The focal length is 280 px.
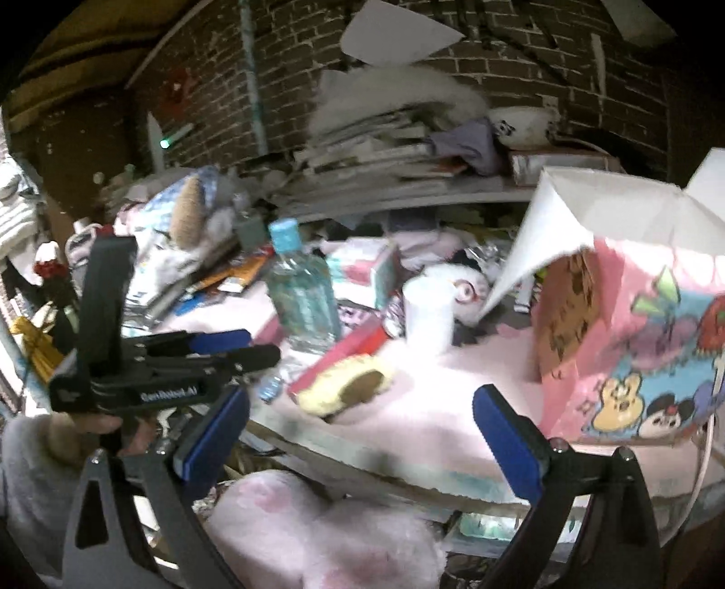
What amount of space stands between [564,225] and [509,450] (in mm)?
90

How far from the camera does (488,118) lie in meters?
0.32

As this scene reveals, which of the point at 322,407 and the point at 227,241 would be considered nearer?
the point at 322,407

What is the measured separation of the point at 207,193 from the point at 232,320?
8.86 inches

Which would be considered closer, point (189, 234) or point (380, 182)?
point (189, 234)

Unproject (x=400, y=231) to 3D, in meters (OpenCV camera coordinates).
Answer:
(0.053, -0.106, 0.378)

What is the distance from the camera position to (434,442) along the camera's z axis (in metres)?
0.16

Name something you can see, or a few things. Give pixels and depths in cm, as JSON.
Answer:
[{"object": "pink fluffy cushion", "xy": [326, 535], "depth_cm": 22.6}, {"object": "yellow plush puppy", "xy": [345, 385], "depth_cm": 17.1}, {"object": "blue cap", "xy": [285, 237], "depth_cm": 18.4}]

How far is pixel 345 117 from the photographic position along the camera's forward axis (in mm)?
453

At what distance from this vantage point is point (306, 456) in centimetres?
17.0

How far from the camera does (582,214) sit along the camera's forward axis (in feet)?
0.54

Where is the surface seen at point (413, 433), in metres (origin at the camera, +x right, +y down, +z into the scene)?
(0.033, 0.083, 0.166)

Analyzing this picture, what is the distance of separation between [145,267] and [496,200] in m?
0.49

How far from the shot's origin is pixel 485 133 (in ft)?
1.07

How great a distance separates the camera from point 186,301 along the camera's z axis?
360 mm

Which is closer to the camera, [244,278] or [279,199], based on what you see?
[244,278]

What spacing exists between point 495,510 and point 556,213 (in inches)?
6.54

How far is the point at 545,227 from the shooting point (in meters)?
0.10
